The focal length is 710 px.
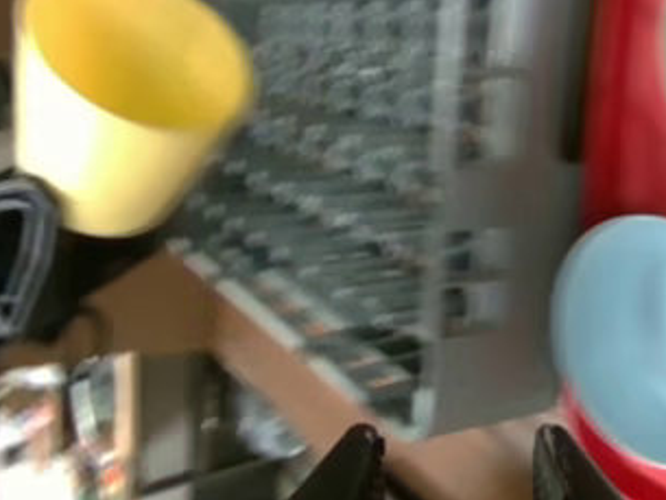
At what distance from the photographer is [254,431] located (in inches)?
97.41

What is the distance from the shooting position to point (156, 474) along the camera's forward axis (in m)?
2.601

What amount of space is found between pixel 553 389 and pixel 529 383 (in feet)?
0.070

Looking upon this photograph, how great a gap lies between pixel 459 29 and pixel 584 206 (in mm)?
130

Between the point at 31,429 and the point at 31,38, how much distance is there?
6.175 ft

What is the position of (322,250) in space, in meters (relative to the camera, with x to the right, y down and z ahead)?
(-0.006, -0.001, 0.611)

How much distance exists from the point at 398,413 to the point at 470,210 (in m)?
0.144

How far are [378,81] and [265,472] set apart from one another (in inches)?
91.50

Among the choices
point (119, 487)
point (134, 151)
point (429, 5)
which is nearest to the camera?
point (134, 151)

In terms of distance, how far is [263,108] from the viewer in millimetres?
751

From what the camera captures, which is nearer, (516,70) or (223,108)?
(223,108)

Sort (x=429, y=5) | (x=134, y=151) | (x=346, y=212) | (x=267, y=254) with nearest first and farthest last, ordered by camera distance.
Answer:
1. (x=134, y=151)
2. (x=429, y=5)
3. (x=346, y=212)
4. (x=267, y=254)

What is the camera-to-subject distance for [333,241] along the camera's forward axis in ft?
1.998

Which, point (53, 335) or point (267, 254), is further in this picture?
point (267, 254)

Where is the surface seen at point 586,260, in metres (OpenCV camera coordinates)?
(0.131, 0.006, 0.352)

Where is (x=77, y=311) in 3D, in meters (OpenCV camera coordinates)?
(-0.112, 0.027, 0.345)

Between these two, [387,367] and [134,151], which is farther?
[387,367]

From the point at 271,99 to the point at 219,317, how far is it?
1.290 feet

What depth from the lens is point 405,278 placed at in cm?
51.7

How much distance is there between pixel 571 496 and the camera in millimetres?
70

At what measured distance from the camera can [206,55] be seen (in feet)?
0.826

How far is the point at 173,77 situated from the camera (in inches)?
9.99

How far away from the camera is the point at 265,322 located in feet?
1.998
